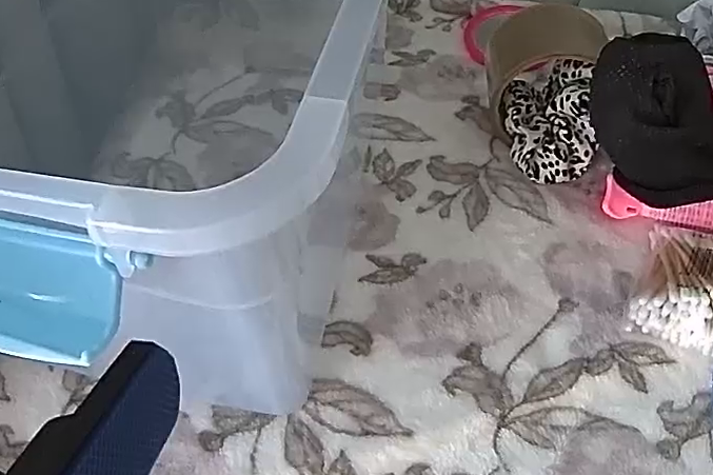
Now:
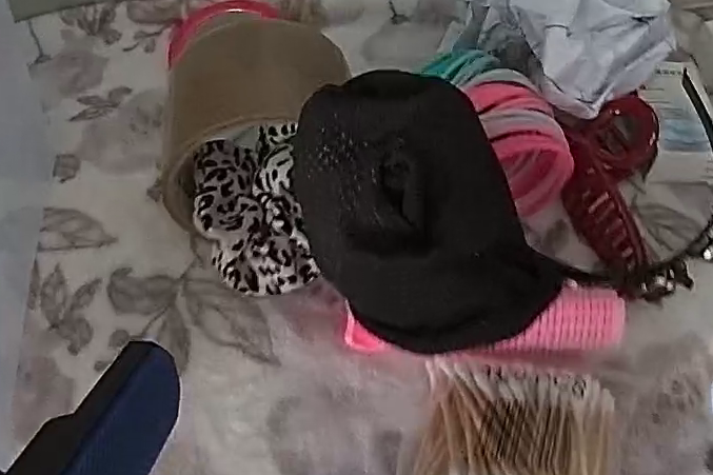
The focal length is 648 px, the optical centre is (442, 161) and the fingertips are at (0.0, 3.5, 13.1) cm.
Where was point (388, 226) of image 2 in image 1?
[655, 114]
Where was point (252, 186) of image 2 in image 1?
[545, 109]
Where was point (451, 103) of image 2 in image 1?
[692, 54]
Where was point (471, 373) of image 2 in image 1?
[681, 234]
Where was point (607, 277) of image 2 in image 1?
out of view
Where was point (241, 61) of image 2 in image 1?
[549, 24]
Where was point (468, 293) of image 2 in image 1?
[693, 166]
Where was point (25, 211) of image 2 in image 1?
[363, 114]
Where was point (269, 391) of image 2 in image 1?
[545, 237]
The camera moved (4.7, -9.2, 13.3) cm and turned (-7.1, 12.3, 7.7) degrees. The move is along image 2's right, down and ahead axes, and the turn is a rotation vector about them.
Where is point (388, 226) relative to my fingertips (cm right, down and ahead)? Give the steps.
Match in image 1: (655, 114)
Lens distortion: small
With the camera's turn undone = (655, 114) rotated by (7.1, -12.3, -7.7) degrees = (498, 18)
Shift in y = 18 − 226 = -208 px
Pixels from centre = 18 − 161 = -143 px
Depth = (focal length × move down − pixels from centre × move ahead) / shift = (648 × (-9.2) − (-143) × 13.3) / (-208) = (-5961.6 − (-1901.9)) / (-208) = -4059.7 / (-208) = 19.5 cm
Right of the camera = (x − centre x) × depth / focal length = (388 − 442) × 19.5 / 648 = -1.6 cm
Down from the camera = (y − centre y) × depth / focal length = (226 − 161) × 19.5 / 648 = 2.0 cm
Offset = (right, down, depth) − fingertips = (-1.6, 2.0, 19.5) − (0.0, 3.5, 13.1) = (-1.6, -1.5, 6.4) cm
Would the fingertips close on that exact spot? no
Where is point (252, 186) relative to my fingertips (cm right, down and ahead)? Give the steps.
Match in image 1: (545, 109)
Lens distortion: small
With the camera's turn undone = (545, 109) rotated by (7.1, -12.3, -7.7) degrees = (392, 24)
Shift in y = 24 − 186 = -162 px
Pixels from centre = 24 − 161 = -137 px
Depth = (focal length × move down − pixels from centre × move ahead) / shift = (648 × (-9.2) − (-137) × 13.3) / (-162) = (-5961.6 − (-1822.1)) / (-162) = -4139.5 / (-162) = 25.6 cm
Right of the camera ≈ -7.7 cm
Down from the camera ≈ 1.0 cm
Offset = (right, down, depth) − fingertips = (-7.7, 1.0, 25.6) − (0.0, 3.5, 13.1) = (-7.7, -2.5, 12.5) cm
Would the fingertips close on that exact spot? no
